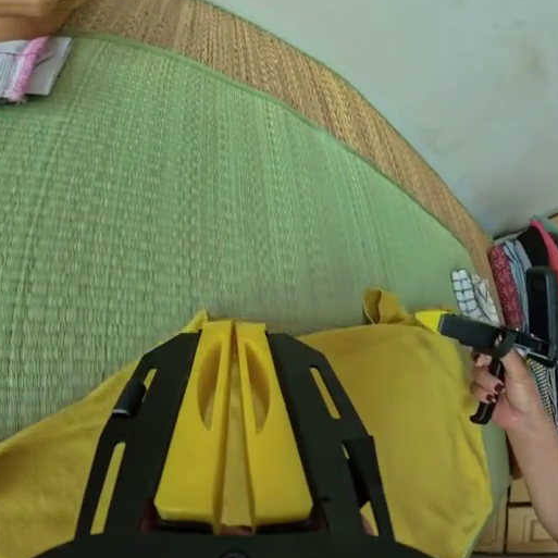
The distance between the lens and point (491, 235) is 60.5 in.
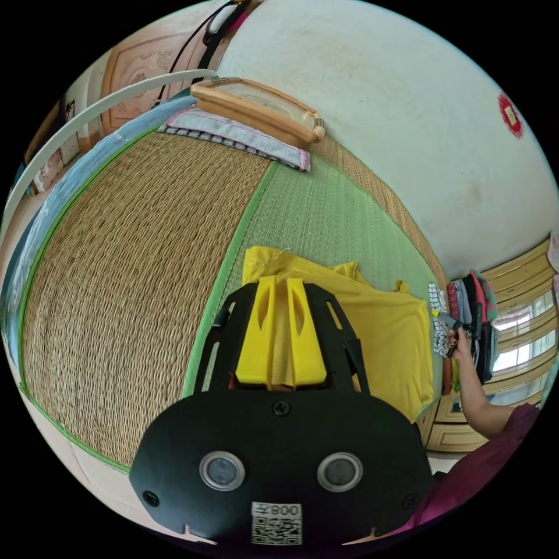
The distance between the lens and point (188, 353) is 6.5 in.
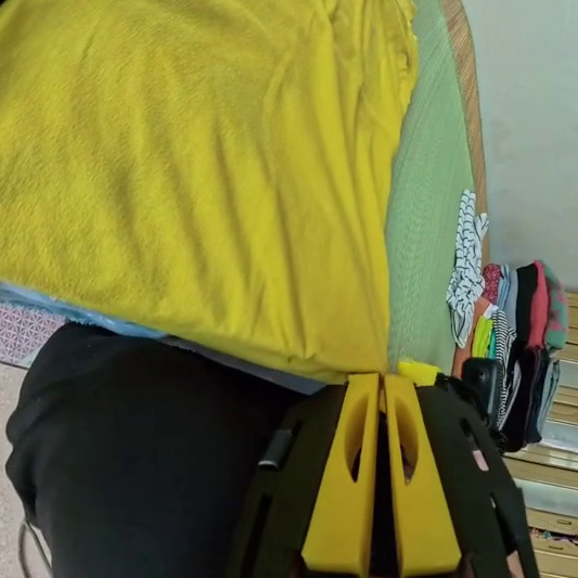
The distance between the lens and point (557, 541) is 31.3 in.
